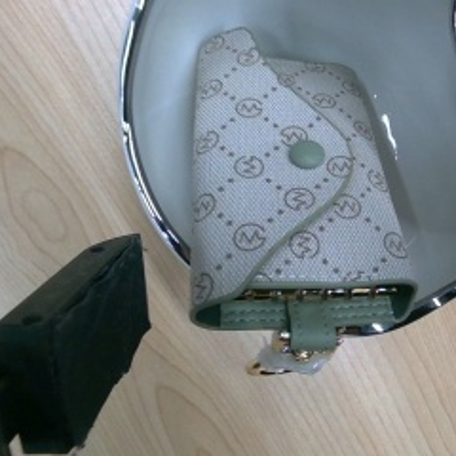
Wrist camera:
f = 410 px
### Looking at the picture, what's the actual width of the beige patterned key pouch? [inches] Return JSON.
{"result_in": 2.3}

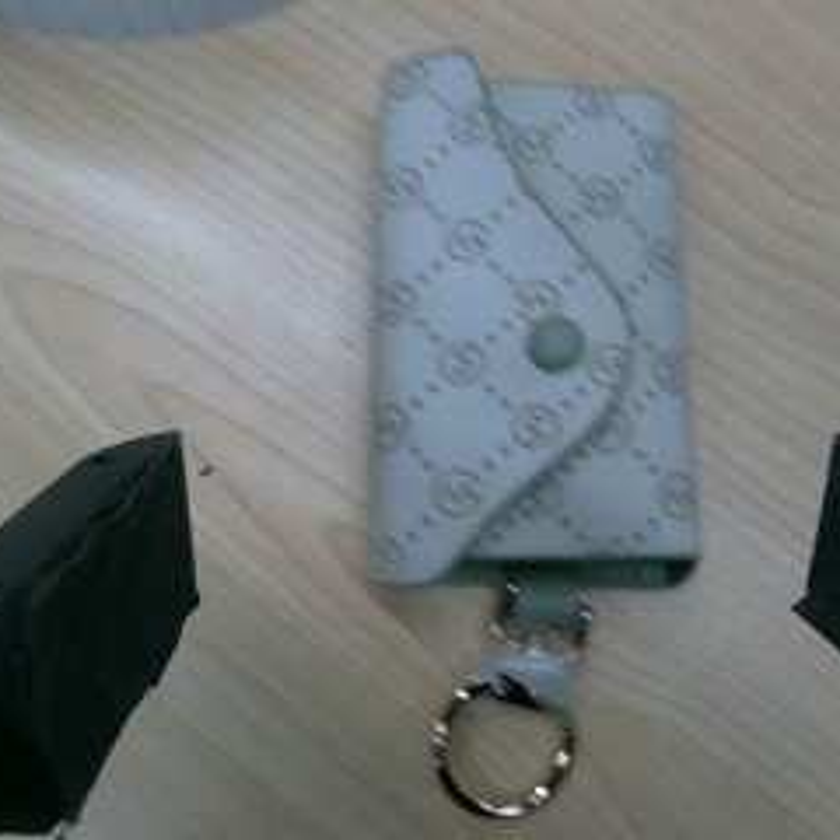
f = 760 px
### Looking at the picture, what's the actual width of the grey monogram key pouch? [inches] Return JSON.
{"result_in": 2.4}

